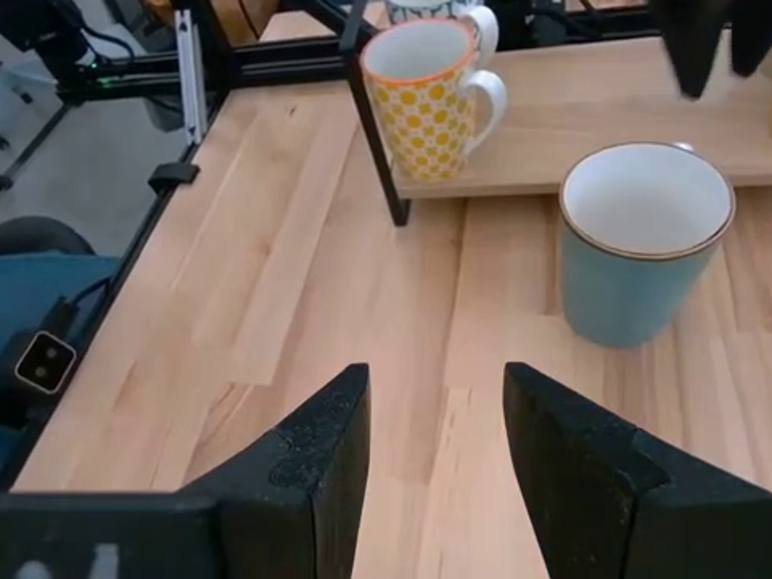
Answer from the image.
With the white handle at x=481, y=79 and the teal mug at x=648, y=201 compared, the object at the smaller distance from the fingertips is the teal mug.
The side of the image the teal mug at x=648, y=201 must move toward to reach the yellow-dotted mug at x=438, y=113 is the left.
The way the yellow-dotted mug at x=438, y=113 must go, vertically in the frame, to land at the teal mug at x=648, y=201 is down.
